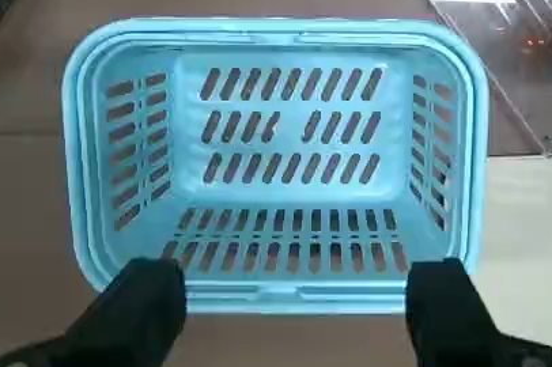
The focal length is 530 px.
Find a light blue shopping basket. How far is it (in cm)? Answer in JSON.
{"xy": [291, 158], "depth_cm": 58.6}
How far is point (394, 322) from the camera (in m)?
0.622
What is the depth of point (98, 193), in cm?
41.8
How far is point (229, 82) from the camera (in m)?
0.571
